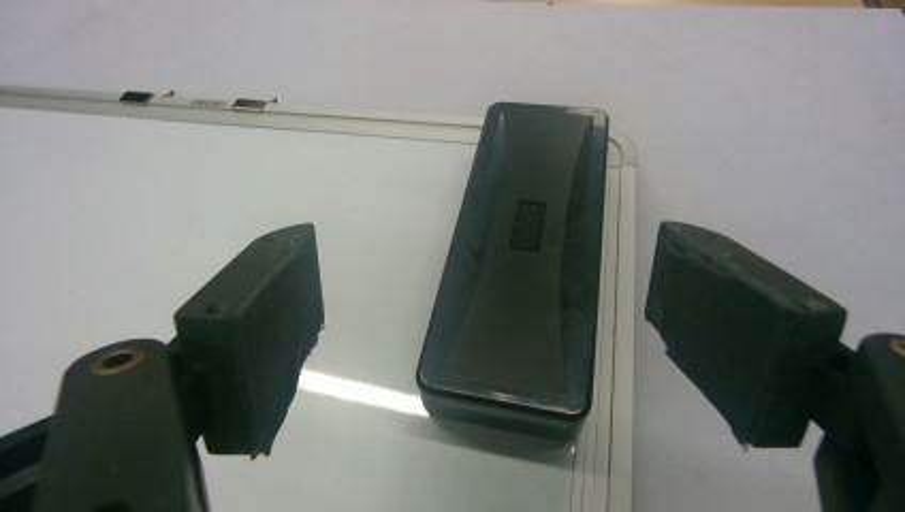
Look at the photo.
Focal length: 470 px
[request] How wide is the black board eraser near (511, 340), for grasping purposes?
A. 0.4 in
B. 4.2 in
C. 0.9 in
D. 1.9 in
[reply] D
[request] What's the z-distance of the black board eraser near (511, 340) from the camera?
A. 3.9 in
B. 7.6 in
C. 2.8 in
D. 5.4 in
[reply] D
